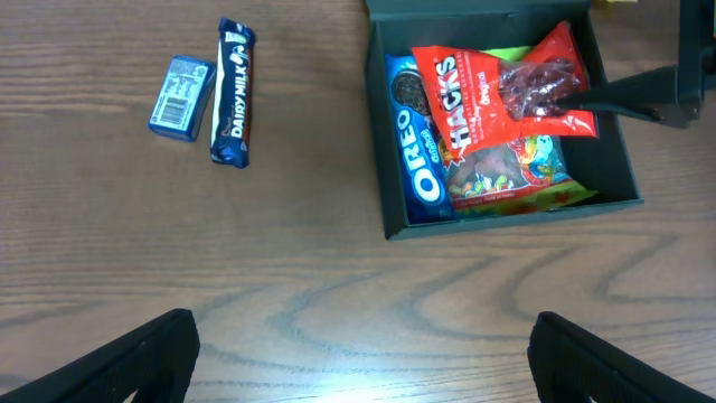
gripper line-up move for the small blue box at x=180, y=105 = Left: 16.7 cm and up: 0.5 cm
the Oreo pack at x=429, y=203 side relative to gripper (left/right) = Right
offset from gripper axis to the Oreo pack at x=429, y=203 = Right: 5.9 cm and down: 6.6 cm
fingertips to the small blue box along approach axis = 26.9 cm
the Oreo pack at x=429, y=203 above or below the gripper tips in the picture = Above
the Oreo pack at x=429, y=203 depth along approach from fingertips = 21.0 cm
